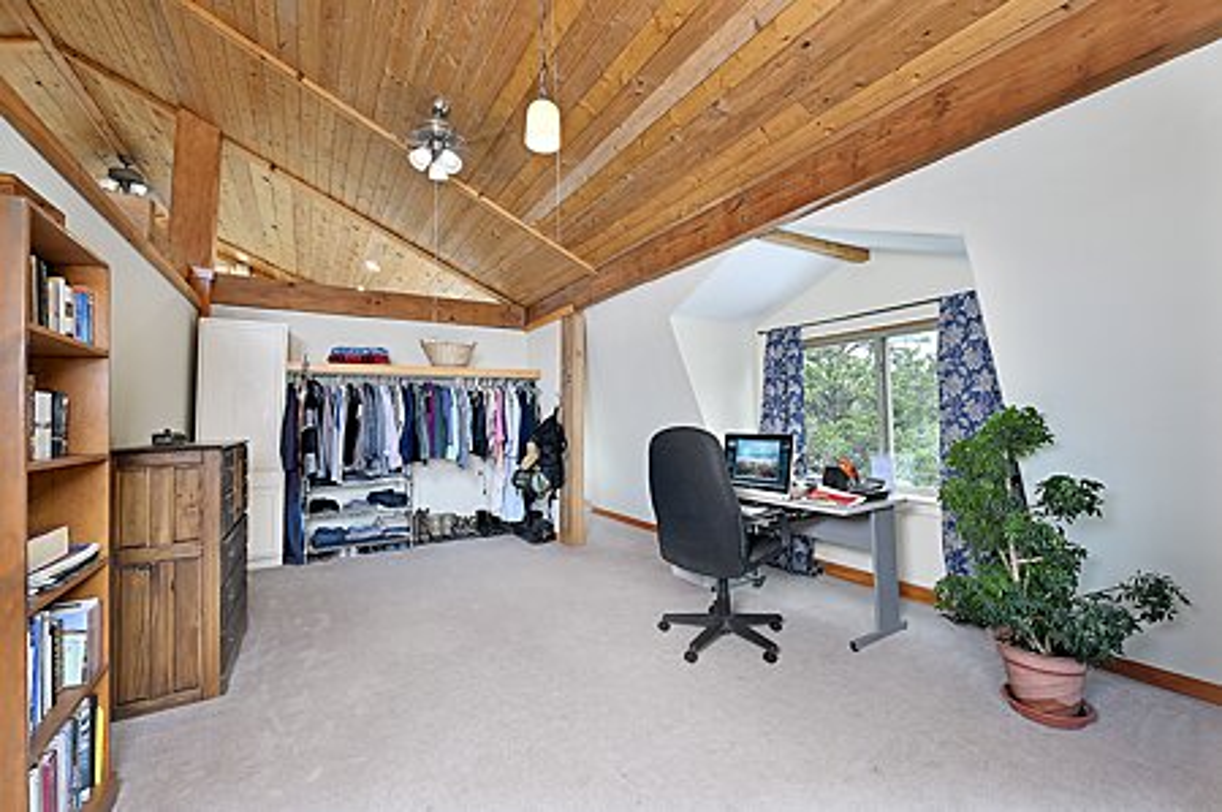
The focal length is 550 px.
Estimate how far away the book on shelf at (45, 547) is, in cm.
142.9
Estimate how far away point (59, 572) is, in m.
1.464
